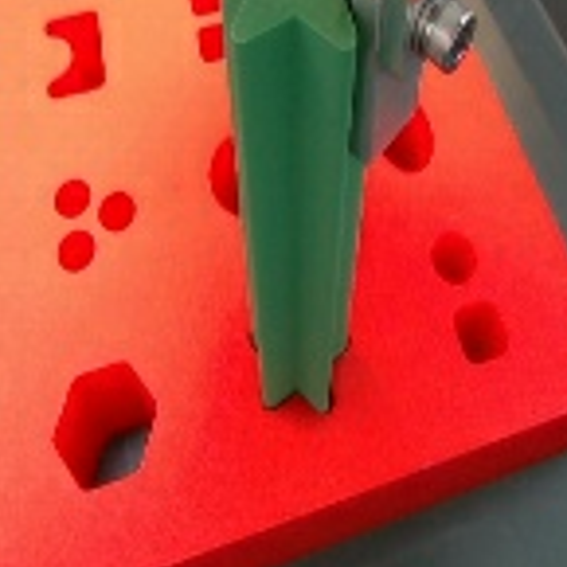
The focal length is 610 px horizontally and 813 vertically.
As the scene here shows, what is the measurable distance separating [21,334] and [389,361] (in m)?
0.135

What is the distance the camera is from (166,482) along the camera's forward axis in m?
0.208

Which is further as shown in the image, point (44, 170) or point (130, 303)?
point (44, 170)

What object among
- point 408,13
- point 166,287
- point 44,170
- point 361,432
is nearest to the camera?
point 408,13

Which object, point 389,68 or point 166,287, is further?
point 166,287

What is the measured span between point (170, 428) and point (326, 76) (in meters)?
0.126

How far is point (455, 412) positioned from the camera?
0.714 ft

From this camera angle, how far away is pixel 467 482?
243 mm

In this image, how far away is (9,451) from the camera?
212 millimetres

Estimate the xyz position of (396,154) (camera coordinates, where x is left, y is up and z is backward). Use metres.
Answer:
(-0.056, 0.048, -0.298)

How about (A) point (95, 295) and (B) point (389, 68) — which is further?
(A) point (95, 295)

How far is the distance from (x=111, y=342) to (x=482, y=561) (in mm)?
157

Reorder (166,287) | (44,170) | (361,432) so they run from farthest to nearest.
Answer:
(44,170) → (166,287) → (361,432)

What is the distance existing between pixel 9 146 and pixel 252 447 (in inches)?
5.72

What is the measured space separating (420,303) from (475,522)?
7.3cm

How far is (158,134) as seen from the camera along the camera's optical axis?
26.4cm

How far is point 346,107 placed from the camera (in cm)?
12.5

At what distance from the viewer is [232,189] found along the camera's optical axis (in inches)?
11.16

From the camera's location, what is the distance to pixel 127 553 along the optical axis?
0.200 meters

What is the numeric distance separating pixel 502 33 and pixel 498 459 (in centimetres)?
21.4

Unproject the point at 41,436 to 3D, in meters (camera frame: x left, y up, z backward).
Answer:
(0.082, -0.039, -0.214)

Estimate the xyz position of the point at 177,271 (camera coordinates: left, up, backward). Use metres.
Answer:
(0.041, 0.004, -0.238)

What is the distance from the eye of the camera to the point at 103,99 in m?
0.271
